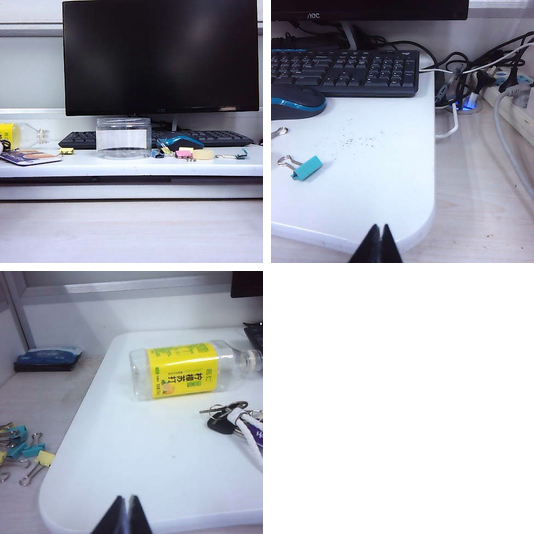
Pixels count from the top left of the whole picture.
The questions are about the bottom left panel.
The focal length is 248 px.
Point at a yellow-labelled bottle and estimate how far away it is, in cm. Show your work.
Pixel: (184, 369)
Edge pixels: (132, 376), (262, 360)
Size in pixels = √((262 - 132)² + (376 - 360)²) = 131 px
True size ≈ 17.5 cm
Distance = focal length · true size / size in pixels = 248 · 17.5 / 131 = 33.1 cm
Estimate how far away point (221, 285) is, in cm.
52.0
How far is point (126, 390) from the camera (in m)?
0.357
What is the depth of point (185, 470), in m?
0.228
